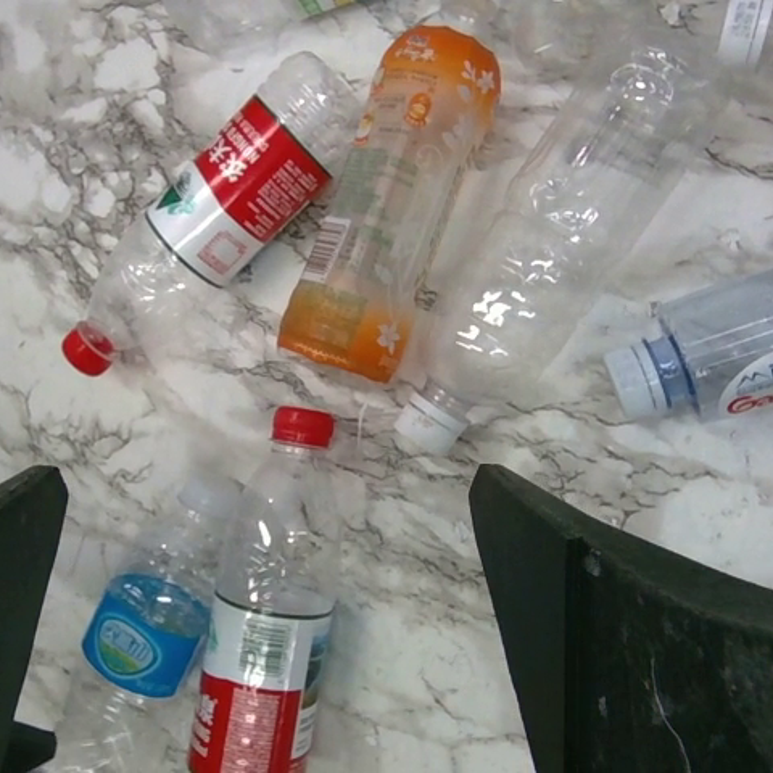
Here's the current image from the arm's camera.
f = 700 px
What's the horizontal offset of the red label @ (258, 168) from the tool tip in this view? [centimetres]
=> 1.0 centimetres left
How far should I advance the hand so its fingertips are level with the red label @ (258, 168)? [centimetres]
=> 24.5 centimetres
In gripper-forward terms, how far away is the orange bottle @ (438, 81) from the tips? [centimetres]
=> 24.1 centimetres
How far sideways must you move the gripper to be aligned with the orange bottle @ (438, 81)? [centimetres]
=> 7.8 centimetres right
